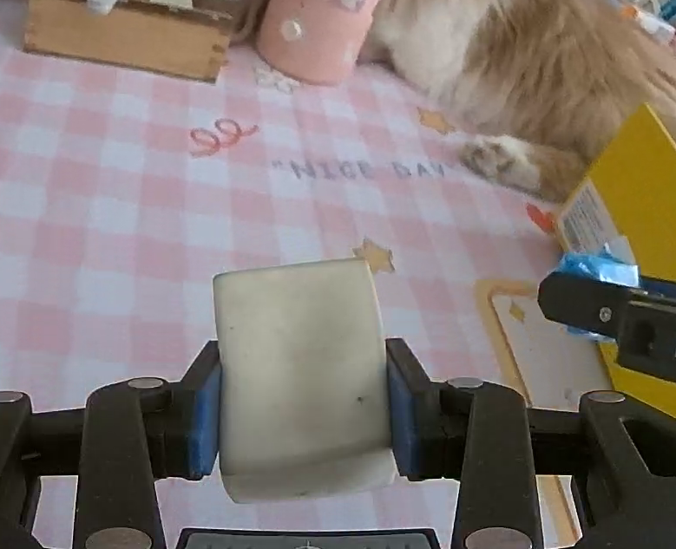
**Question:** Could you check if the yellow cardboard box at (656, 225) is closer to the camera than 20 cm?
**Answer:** no

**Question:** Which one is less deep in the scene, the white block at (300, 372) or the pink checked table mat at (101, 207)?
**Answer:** the white block

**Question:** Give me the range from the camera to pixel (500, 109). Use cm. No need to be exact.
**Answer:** 53 cm

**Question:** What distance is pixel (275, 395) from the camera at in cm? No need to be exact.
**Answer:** 13 cm

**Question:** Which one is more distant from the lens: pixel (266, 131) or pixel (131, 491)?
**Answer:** pixel (266, 131)

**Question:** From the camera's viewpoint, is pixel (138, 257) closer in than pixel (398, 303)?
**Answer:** yes

